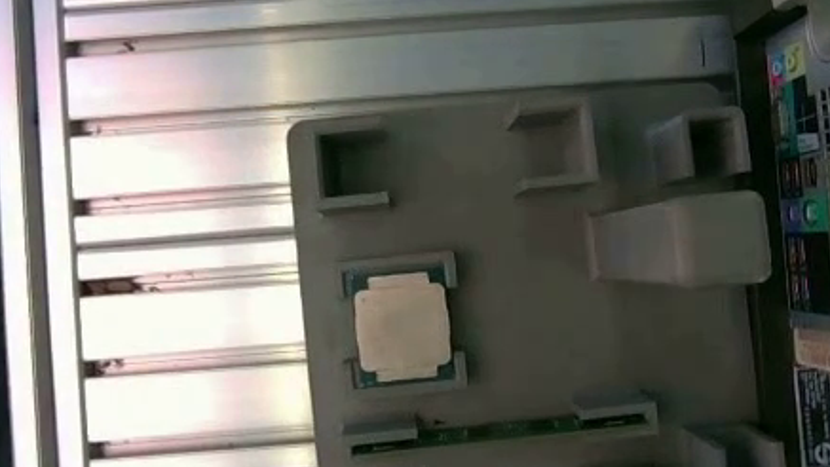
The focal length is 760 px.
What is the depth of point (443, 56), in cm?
37.7
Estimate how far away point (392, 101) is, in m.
0.376
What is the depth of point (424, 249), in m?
0.365
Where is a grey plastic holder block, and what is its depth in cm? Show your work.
Pixel: (701, 240)
Endpoints: (676, 199), (681, 284)
Apparent size = sqrt((681 - 676)**2 + (284 - 199)**2) = 85 px
Physical size ~ 2.7 cm
Depth = focal length * physical size / apparent size = 760 * 2.7 / 85 = 24.1 cm
